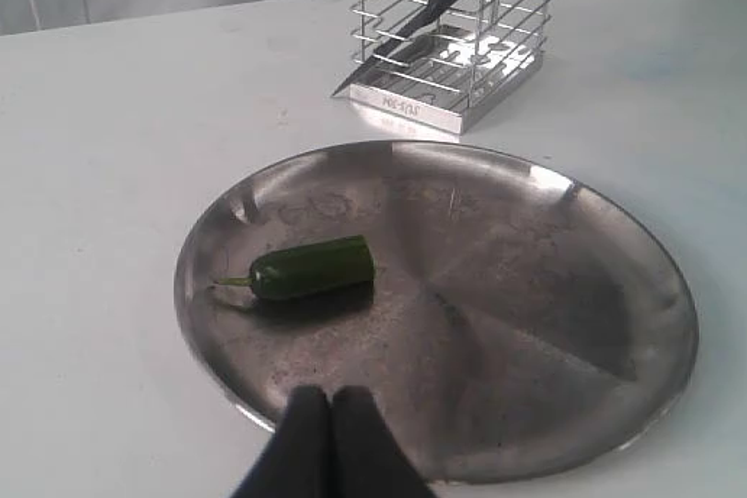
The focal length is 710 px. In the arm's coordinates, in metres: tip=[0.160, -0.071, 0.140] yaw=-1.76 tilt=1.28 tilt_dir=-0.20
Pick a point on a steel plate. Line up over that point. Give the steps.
Steel plate: pixel (523, 335)
Spot straight below the gripper: below the picture
Gap right in the picture ≈ 0.103 m
Gap up in the picture ≈ 0.175 m
Picture right, in the arm's axes = (cos(yaw), sin(yaw)) = (cos(-1.76), sin(-1.76)) = (-0.188, -0.982)
Picture up, in the arm's axes = (-sin(yaw), cos(yaw)) = (0.982, -0.188)
Move = gap right * picture right + gap up * picture up = 0.103 * (-0.188, -0.982) + 0.175 * (0.982, -0.188) = (0.152, -0.134) m
Target = tip + move = (0.160, -0.071) + (0.152, -0.134) = (0.312, -0.205) m
Length of the move = sqrt(0.152^2 + (-0.134)^2) = 0.203 m
Already lined up (within 0.02 m)? 0.203 >= 0.02, so no
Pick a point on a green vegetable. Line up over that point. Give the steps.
Green vegetable: pixel (309, 269)
Spot straight below the gripper: below the picture
Gap right in the picture ≈ -0.003 m
Gap up in the picture ≈ 0.201 m
Picture right, in the arm's axes = (cos(yaw), sin(yaw)) = (cos(-1.76), sin(-1.76)) = (-0.188, -0.982)
Picture up, in the arm's axes = (-sin(yaw), cos(yaw)) = (0.982, -0.188)
Move = gap right * picture right + gap up * picture up = -0.003 * (-0.188, -0.982) + 0.201 * (0.982, -0.188) = (0.198, -0.035) m
Target = tip + move = (0.160, -0.071) + (0.198, -0.035) = (0.358, -0.106) m
Length of the move = sqrt(0.198^2 + (-0.035)^2) = 0.201 m
Already lined up (within 0.02 m)? 0.201 >= 0.02, so no
